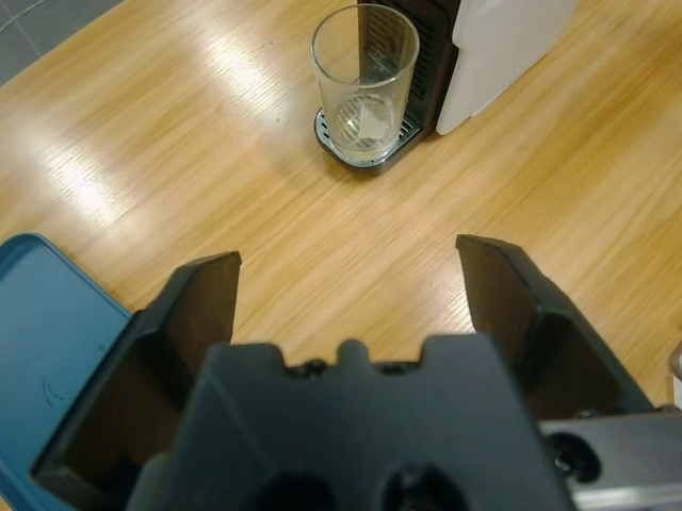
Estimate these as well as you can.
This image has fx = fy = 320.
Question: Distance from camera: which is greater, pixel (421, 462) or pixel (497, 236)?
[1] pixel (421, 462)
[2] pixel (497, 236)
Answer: 2

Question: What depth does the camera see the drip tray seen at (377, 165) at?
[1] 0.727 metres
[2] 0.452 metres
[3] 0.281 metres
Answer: 3

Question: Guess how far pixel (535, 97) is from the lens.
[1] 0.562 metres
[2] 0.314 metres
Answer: 2

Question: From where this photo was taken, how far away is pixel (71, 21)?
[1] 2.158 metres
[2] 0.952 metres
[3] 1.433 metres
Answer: 3

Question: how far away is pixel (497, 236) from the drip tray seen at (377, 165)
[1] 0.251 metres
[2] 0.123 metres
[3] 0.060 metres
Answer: 2

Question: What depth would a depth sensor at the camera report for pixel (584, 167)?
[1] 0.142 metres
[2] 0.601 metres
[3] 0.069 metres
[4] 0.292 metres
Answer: 4

